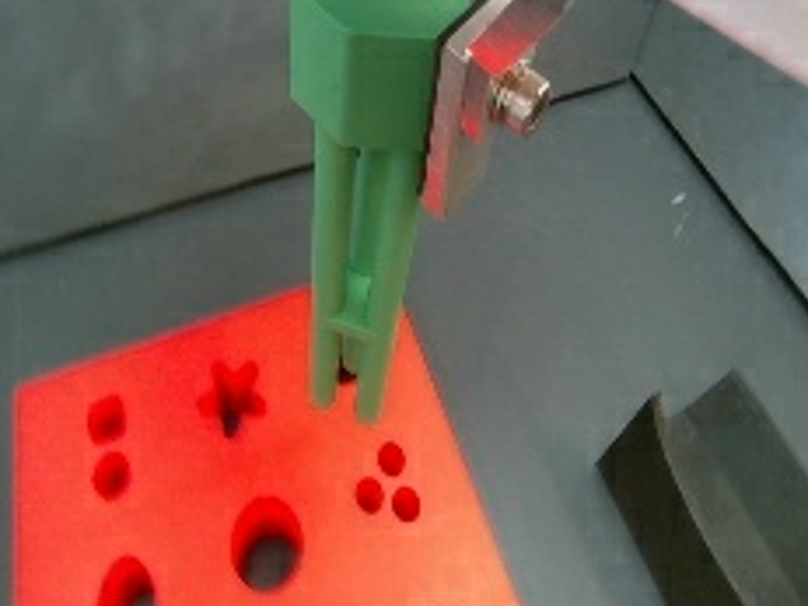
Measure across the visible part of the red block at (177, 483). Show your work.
Real size ≈ 24.2 cm
Endpoints: (15, 483), (470, 483)
Size in pixels = 470 - 15 = 455 px
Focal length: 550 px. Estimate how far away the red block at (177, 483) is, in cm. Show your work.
Distance from the camera = focal length * real size / size in pixels = 550 * 24.2 / 455 = 29.3 cm
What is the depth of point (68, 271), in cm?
40.6
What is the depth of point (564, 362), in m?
0.406
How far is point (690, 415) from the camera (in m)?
0.383
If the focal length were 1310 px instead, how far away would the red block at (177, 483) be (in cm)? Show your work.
Distance from the camera = focal length * real size / size in pixels = 1310 * 24.2 / 455 = 69.7 cm
